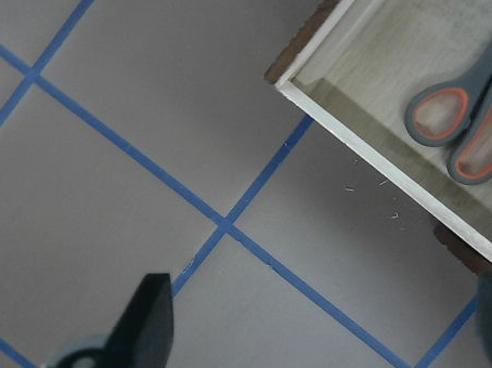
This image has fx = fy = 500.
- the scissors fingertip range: 23 centimetres
